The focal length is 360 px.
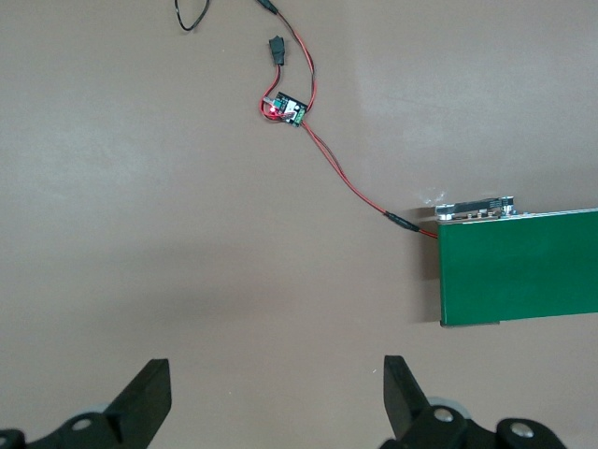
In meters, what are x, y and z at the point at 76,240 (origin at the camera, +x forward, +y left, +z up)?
(0.585, 0.368, -0.020)

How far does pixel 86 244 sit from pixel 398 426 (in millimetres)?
599

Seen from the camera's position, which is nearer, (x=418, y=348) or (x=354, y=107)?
(x=354, y=107)

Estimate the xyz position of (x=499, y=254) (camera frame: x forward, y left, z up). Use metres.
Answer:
(0.504, -0.277, -0.037)

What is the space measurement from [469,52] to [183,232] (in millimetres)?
514

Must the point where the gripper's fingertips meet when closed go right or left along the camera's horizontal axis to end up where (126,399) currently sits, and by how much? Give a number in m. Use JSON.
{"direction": "left", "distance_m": 0.047}

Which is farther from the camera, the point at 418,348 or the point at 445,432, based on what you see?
the point at 418,348

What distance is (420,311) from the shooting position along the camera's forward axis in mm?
592

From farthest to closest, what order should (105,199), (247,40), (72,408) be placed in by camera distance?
(72,408)
(105,199)
(247,40)

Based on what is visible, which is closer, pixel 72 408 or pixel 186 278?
pixel 186 278

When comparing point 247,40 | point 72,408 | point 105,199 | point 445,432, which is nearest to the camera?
point 445,432

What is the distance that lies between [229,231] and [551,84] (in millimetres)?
537

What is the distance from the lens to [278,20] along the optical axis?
52.9cm

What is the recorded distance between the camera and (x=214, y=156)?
56.1 centimetres

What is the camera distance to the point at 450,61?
533mm

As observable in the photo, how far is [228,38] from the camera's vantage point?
53.5cm

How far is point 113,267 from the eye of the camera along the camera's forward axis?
0.591 metres

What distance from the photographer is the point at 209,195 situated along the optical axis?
57.0 centimetres

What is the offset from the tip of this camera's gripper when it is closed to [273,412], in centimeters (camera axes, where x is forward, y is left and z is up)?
(45.9, 3.9, -25.5)

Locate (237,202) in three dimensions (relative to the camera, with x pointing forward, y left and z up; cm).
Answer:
(57.1, 10.1, 4.1)

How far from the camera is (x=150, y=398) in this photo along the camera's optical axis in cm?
13.0

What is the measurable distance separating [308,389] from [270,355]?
8.9cm

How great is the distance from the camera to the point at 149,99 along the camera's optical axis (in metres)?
0.550

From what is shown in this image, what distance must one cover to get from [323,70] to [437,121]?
0.618 ft

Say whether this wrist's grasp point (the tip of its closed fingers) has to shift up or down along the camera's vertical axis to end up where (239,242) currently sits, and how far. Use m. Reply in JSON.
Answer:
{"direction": "up", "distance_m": 0.040}

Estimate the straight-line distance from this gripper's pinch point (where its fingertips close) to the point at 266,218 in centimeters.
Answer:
41.9

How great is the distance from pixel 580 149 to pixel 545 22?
19.3 cm
